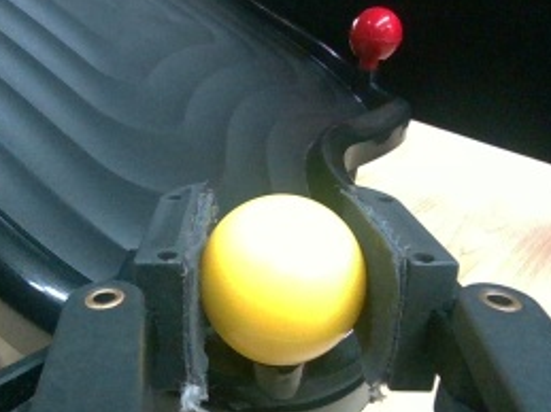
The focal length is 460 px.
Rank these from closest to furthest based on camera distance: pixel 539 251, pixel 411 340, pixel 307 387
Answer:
pixel 411 340
pixel 307 387
pixel 539 251

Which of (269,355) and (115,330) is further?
(269,355)

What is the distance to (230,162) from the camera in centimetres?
19.2

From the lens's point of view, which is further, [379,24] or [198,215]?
[379,24]

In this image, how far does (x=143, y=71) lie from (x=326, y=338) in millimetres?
158

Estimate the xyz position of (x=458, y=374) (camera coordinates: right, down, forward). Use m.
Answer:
(0.027, 0.025, 0.071)

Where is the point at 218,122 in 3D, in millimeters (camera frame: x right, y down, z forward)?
(-26, -38, 206)

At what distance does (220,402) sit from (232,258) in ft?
0.104

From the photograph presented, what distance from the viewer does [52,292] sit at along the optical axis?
0.092m

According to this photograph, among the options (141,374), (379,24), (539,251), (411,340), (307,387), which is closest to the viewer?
(141,374)

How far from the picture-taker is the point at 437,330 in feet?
0.255

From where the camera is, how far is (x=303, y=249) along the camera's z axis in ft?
0.283

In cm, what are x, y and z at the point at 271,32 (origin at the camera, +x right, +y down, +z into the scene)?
(-0.3, -11.1, 29.8)

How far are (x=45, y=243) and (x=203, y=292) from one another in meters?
0.046

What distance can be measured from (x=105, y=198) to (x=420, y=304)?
0.330 feet

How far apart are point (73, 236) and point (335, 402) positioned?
76 millimetres

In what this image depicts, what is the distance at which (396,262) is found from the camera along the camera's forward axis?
79 mm

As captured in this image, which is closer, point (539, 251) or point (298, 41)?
point (298, 41)

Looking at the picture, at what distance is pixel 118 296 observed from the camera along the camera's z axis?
0.233 feet

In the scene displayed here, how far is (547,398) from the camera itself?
0.181 feet

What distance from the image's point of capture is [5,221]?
4.11 inches

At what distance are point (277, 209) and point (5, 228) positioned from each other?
0.063 m

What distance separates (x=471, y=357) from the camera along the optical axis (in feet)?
0.218
